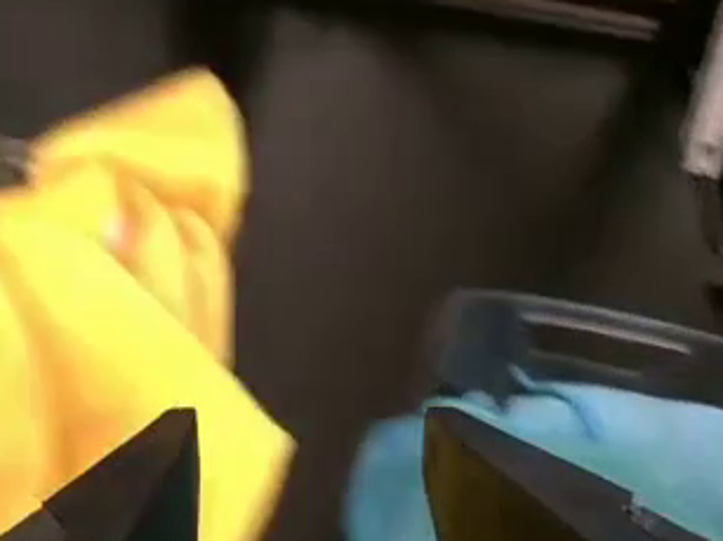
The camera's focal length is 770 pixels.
Input: Estimate the true distance between the spot at (269,172) and the spot at (429,43).
A) 3.9 inches
B) 7.2 inches
C) 1.2 inches
D) 2.2 inches
Output: B) 7.2 inches
Input: Compute the depth of the spot at (429,43) in camera coordinates.
A) 23.8 inches
B) 49.0 inches
Output: A) 23.8 inches
Input: What's the camera's distance to the spot at (97,535)?
A) 1.2 inches
B) 2.5 inches
C) 11.7 inches
D) 5.4 inches
Output: B) 2.5 inches
Input: Estimate how far from the lens the spot at (615,85) is.
A) 39.4 inches
B) 24.1 inches
Output: B) 24.1 inches
